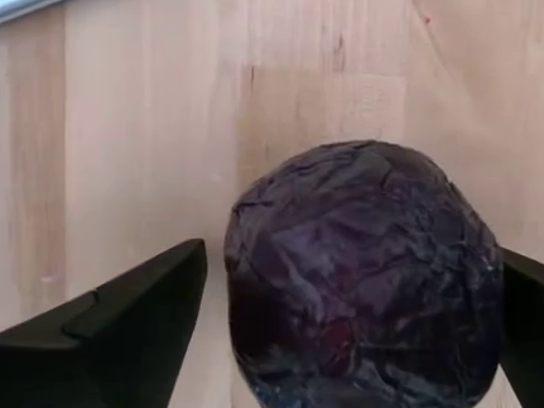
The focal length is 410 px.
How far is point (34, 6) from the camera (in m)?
0.100
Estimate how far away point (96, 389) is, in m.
0.060
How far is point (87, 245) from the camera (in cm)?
11.0
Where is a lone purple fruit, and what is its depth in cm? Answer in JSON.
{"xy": [362, 276], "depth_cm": 7.0}
